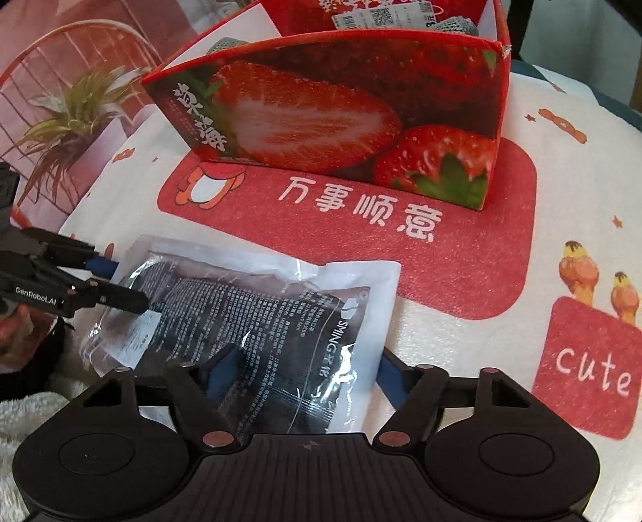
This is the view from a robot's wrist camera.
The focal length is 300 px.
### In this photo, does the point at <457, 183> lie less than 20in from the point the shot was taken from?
Yes.

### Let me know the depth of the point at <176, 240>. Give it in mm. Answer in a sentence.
The point at <176, 240> has a depth from the camera of 273mm.

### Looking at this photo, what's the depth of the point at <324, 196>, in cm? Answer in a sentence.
From the lens, the point at <324, 196> is about 24cm away.

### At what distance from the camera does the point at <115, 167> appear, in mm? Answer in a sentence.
From the viewpoint of this photo, the point at <115, 167> is 436mm away.

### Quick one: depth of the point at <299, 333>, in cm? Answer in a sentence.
In camera coordinates, the point at <299, 333> has a depth of 16cm.

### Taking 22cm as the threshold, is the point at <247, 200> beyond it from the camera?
Yes.

